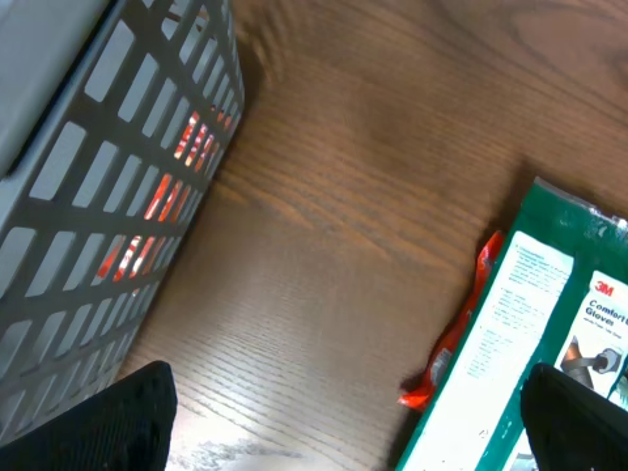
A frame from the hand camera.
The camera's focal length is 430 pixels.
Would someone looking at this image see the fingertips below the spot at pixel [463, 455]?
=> No.
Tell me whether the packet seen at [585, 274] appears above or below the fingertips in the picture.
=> In the picture, the packet seen at [585, 274] is above the fingertips.
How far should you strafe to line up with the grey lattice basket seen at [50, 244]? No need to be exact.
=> Laterally, the grey lattice basket seen at [50, 244] lies away from the gripper tips by 0.10 m to the left.
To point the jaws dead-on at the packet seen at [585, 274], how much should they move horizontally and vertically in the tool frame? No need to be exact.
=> The sideways and vertical offset from the gripper's axis to the packet seen at [585, 274] is 0.19 m to the right and 0.10 m down.
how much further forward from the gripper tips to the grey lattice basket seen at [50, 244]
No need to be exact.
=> The approach depth from the fingertips to the grey lattice basket seen at [50, 244] is about 0.06 m.
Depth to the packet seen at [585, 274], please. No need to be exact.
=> The range from the camera to the packet seen at [585, 274] is 0.33 m.
